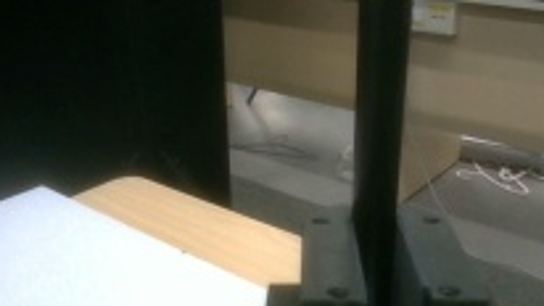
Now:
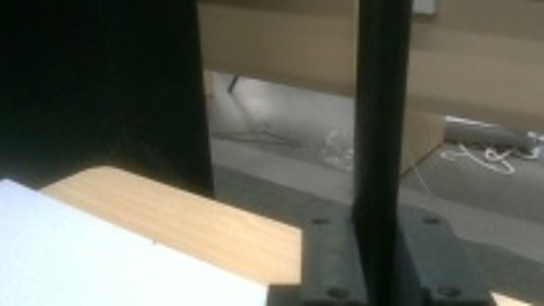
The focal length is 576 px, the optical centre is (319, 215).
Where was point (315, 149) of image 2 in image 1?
[331, 163]
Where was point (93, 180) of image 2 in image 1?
[122, 190]
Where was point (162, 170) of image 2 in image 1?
[181, 179]
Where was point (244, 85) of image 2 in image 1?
[263, 98]
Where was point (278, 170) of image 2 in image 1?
[294, 182]
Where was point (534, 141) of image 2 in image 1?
out of view
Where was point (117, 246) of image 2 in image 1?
[146, 254]
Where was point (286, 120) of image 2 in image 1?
[303, 133]
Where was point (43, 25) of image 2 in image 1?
[74, 35]
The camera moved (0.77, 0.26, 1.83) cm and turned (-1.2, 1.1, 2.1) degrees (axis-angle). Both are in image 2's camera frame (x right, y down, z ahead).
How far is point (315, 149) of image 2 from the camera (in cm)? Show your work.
In image 1: (331, 163)
Lens distortion: small
Corrected for the turn = (331, 163) rotated by (1.2, -1.1, -2.1) degrees = (318, 151)
Parallax in x = 318 − 315 = 3 px, too small to triangulate
Depth by eye ≈ 211.9 cm
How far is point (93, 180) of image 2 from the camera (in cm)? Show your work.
In image 1: (122, 190)
Lens distortion: small
Corrected for the turn = (122, 190) rotated by (1.2, -1.1, -2.1) degrees = (108, 185)
Parallax in x = 108 − 93 = 15 px
Pixels from centre = 108 − 319 = -211 px
Depth = (focal length × move right − pixels from centre × move ahead) ÷ parallax = (576 × 0.77 − (-211) × 1.83) ÷ 15 = (443.52 − (-386.13)) ÷ 15 = 829.65 ÷ 15 = 55.3 cm
